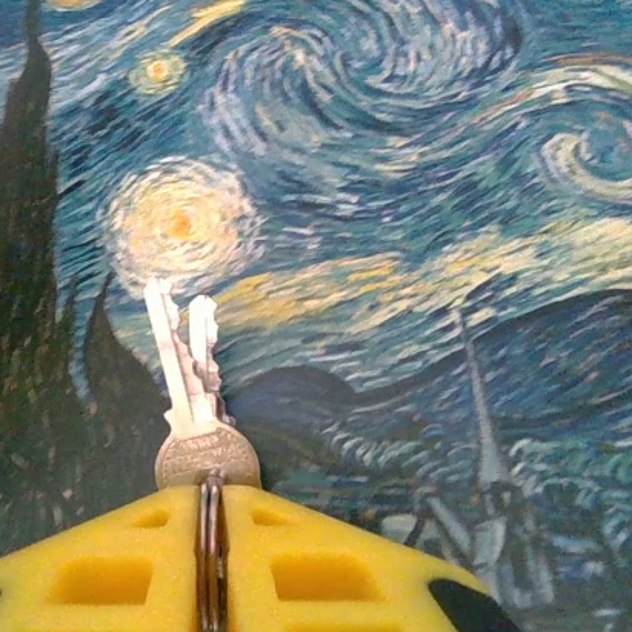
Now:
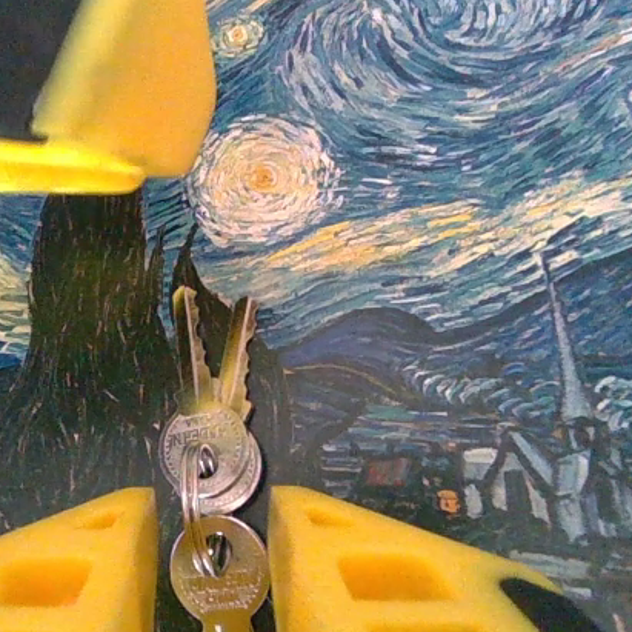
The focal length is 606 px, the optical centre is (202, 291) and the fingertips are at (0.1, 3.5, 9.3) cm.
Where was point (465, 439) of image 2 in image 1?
[384, 505]
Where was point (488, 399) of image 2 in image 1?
[406, 463]
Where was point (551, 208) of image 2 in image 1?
[468, 263]
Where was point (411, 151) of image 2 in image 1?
[332, 200]
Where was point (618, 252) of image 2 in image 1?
[532, 311]
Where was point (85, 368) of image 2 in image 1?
out of view
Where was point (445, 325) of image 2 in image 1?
[364, 385]
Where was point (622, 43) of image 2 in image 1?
[534, 97]
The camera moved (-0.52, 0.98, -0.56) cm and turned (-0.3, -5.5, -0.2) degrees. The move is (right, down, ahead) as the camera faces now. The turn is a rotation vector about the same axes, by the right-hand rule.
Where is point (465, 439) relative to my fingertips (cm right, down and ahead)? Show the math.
Same point in image 1: (384, 505)
Lens distortion: small
With the camera's turn undone = (384, 505) rotated by (0.3, 5.5, 0.2) degrees = (448, 509)
Parallax in y = 509 − 439 = 70 px
Pixels from centre = 509 − 291 = 218 px
Depth = (focal length × move down − pixels from centre × move ahead) / parallax = (606 × 0.98 − 218 × (-0.56)) / 70 = (593.88 − (-122.08)) / 70 = 715.96 / 70 = 10.2 cm
Right of the camera = (x − centre x) × depth / focal length = (465 − 202) × 10.2 / 606 = 4.4 cm
Down from the camera = (y − centre y) × depth / focal length = (439 − 291) × 10.2 / 606 = 2.5 cm
From the fingertips = (right, down, depth) − fingertips = (4.4, 2.5, 10.2) − (0.1, 3.5, 9.3) = (4.3, -1.0, 0.9) cm
Between the fingers? maybe
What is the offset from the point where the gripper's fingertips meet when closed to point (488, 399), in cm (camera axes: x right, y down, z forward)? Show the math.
Same point in image 1: (406, 463)
Lens distortion: small
With the camera's turn undone = (406, 463) rotated by (0.3, 5.5, 0.2) degrees = (472, 467)
Parallax in y = 467 − 399 = 68 px
Pixels from centre = 467 − 291 = 176 px
Depth = (focal length × move down − pixels from centre × move ahead) / parallax = (606 × 0.98 − 176 × (-0.56)) / 68 = (593.88 − (-98.56)) / 68 = 692.44 / 68 = 10.2 cm
Right of the camera = (x − centre x) × depth / focal length = (488 − 202) × 10.2 / 606 = 4.8 cm
Down from the camera = (y − centre y) × depth / focal length = (399 − 291) × 10.2 / 606 = 1.8 cm
From the fingertips = (right, down, depth) − fingertips = (4.8, 1.8, 10.2) − (0.1, 3.5, 9.3) = (4.7, -1.7, 0.9) cm
Between the fingers? no
